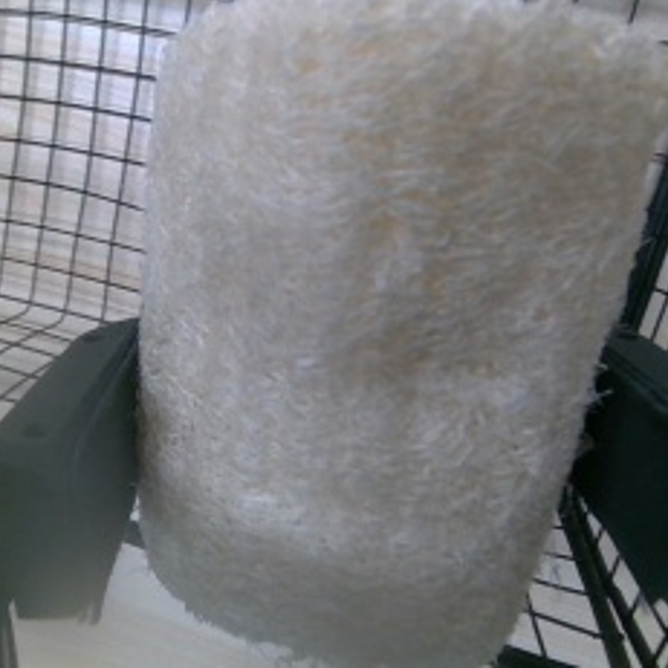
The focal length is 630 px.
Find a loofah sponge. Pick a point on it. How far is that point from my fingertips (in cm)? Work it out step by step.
Where the fingertips would meet: pixel (343, 368), depth: about 11.2 cm
Loofah sponge: pixel (409, 131), depth: about 5.6 cm
Forward = object depth - fingertip depth = 5.6 - 11.2 = -5.6 cm
Right of the fingertips: about 0.1 cm
Down from the fingertips: about -2.5 cm
Distance = sqrt(forward^2 + right^2 + down^2) = sqrt((-5.6)^2 + 0.1^2 + (-2.5)^2) = 6.1 cm
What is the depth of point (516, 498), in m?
0.07
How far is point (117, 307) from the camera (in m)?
0.20
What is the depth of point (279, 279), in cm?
6.3
